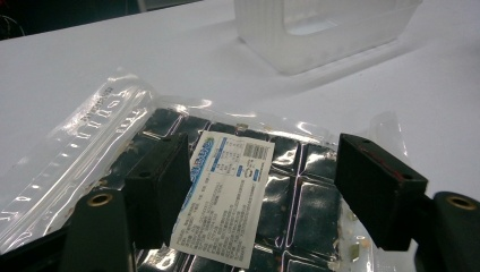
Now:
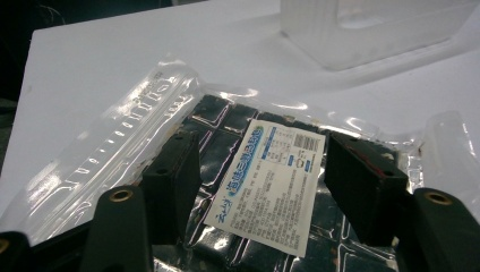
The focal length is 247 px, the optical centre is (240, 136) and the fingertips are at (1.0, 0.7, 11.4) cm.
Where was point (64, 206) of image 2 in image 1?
[1, 238]
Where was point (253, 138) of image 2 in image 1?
[203, 151]
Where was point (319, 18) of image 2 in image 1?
[269, 25]
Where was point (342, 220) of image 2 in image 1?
[287, 227]
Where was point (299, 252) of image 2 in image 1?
[244, 263]
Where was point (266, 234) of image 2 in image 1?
[212, 248]
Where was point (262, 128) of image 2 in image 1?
[212, 140]
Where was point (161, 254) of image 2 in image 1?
out of view
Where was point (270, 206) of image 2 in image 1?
[216, 220]
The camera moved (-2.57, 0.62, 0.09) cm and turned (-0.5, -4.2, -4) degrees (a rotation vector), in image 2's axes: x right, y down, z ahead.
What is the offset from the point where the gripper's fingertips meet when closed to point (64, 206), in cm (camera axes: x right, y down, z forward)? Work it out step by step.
Match in image 1: (1, 238)
Lens distortion: small
Corrected for the turn = (1, 238) rotated by (0.5, 4.2, 4) degrees = (29, 214)
Parallax in x = 29 - 64 = -35 px
Pixels from centre = 29 - 240 = -211 px
Depth = (focal length * move right - pixels from centre * move ahead) / parallax = (247 * (-2.57) - (-211) * 0.09) / (-35) = (-634.79 - (-18.99)) / (-35) = -615.8 / (-35) = 17.6 cm
Right of the camera ≈ -12.7 cm
Down from the camera ≈ 5.1 cm
From the fingertips = (right, down, depth) - fingertips = (-12.7, 5.1, 17.6) - (1.0, 0.7, 11.4) = (-13.7, 4.4, 6.2) cm
If I closed now, would that point be between the fingertips? no
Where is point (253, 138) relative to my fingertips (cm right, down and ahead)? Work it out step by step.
Match in image 1: (203, 151)
Lens distortion: small
Corrected for the turn = (203, 151) rotated by (0.5, 4.2, 4) degrees = (220, 147)
Parallax in x = 220 - 253 = -33 px
Pixels from centre = 220 - 240 = -20 px
Depth = (focal length * move right - pixels from centre * move ahead) / parallax = (247 * (-2.57) - (-20) * 0.09) / (-33) = (-634.79 - (-1.8)) / (-33) = -632.99 / (-33) = 19.2 cm
Right of the camera = (x - centre x) * depth / focal length = (253 - 240) * 19.2 / 247 = 1.0 cm
Down from the camera = (y - centre y) * depth / focal length = (138 - 136) * 19.2 / 247 = 0.2 cm
From the fingertips = (right, down, depth) - fingertips = (1.0, 0.2, 19.2) - (1.0, 0.7, 11.4) = (0.0, -0.5, 7.8) cm
If I closed now, would that point be between the fingertips? no
